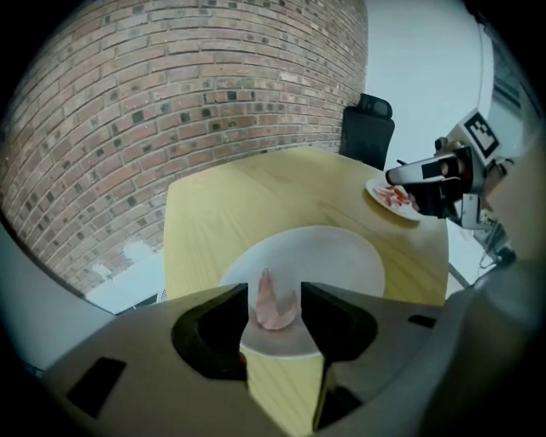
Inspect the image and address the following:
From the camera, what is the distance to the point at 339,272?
12.9 centimetres

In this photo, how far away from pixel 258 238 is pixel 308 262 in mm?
71

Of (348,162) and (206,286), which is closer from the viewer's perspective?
(206,286)

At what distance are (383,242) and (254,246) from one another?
182 mm

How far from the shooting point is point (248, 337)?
0.280ft

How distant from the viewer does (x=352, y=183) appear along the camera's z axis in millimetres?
283

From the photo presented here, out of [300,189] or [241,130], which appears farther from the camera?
[241,130]

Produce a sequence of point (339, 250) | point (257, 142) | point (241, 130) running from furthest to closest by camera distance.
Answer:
point (257, 142)
point (241, 130)
point (339, 250)

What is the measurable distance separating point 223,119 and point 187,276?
1.989 feet

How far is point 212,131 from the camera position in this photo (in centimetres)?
45.5

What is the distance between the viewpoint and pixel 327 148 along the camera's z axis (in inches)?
38.03

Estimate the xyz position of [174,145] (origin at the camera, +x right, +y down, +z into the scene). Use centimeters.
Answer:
(-40.4, -29.4, 39.3)

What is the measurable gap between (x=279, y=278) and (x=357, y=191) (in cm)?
25.2

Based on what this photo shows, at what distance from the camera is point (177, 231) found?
7.24 inches

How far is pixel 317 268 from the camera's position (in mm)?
135

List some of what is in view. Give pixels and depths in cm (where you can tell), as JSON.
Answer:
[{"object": "pink shrimp", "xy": [275, 308]}, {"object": "large white plate", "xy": [346, 255], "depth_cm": 13.8}, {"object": "black chair", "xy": [368, 128], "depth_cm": 81.7}]

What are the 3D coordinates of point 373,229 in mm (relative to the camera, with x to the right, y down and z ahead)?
(154, 16, 173)

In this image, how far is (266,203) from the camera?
0.750ft
